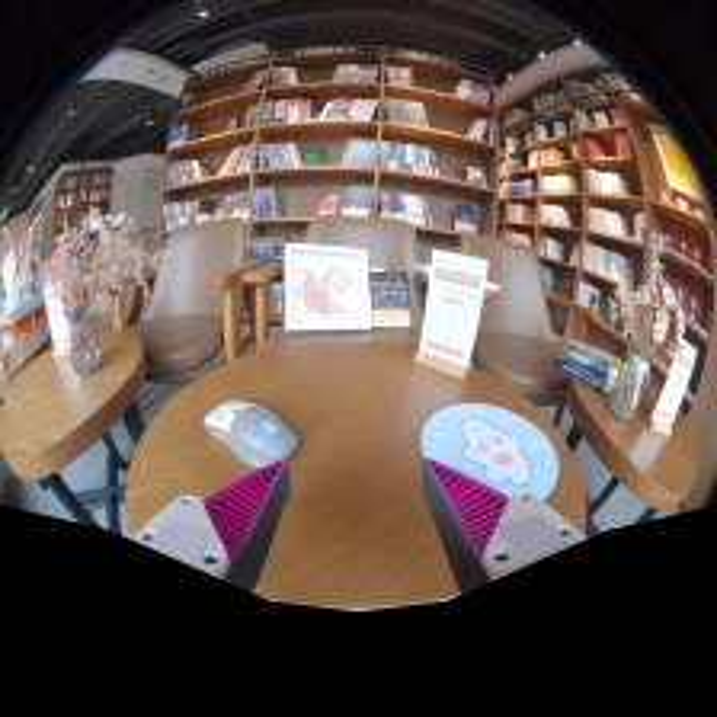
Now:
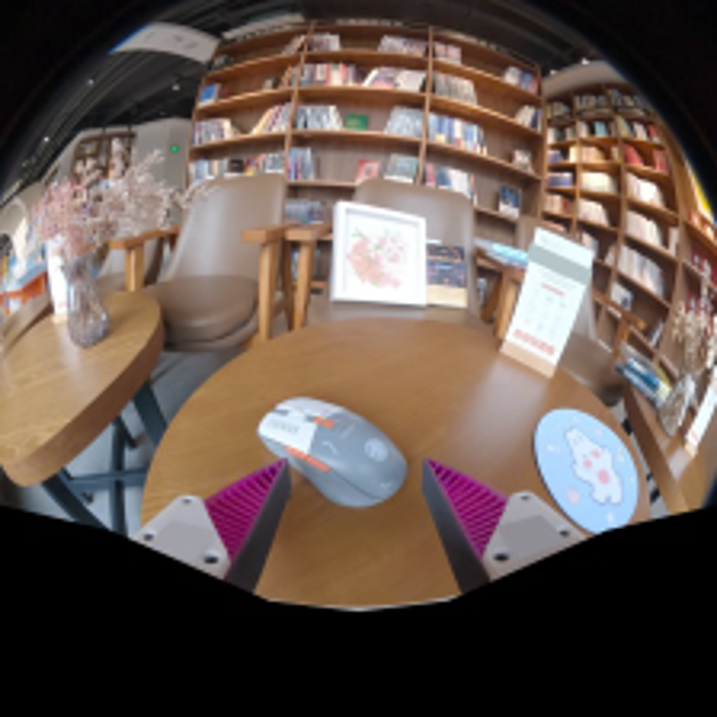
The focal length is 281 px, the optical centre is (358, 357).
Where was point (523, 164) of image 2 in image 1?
[476, 180]
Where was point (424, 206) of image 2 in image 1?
[368, 237]
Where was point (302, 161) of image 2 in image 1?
[266, 200]
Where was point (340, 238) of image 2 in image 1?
[289, 276]
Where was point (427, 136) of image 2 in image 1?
[379, 164]
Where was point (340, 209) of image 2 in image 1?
[288, 251]
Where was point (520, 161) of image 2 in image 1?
[473, 177]
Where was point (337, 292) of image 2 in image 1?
[290, 324]
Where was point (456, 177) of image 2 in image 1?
[410, 202]
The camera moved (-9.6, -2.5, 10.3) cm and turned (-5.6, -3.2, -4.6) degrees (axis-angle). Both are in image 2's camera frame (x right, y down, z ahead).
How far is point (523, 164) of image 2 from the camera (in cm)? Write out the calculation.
Same point in image 1: (476, 180)
Lens distortion: too large to triangulate
Depth ≈ 131.9 cm
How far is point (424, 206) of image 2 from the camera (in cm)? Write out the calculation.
Same point in image 1: (368, 237)
Lens distortion: too large to triangulate
Depth ≈ 87.3 cm
